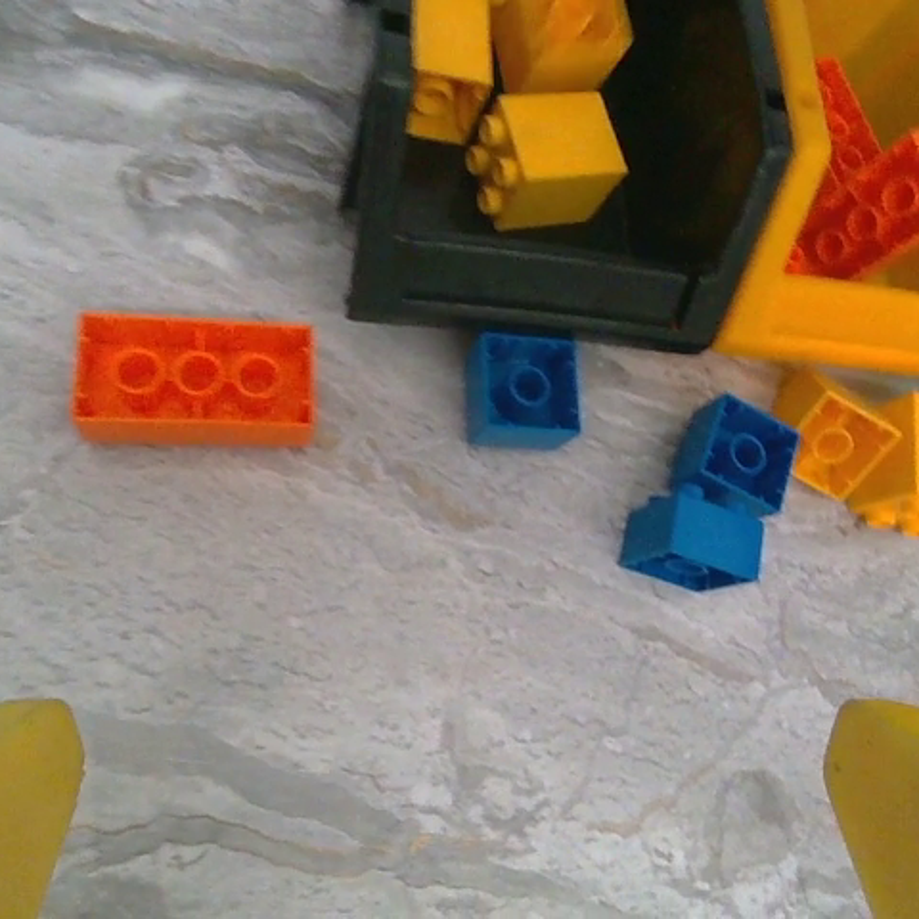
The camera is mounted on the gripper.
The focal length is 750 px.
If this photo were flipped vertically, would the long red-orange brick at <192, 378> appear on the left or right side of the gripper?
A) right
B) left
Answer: B
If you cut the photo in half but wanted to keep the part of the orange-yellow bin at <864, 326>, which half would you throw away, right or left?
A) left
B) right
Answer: A
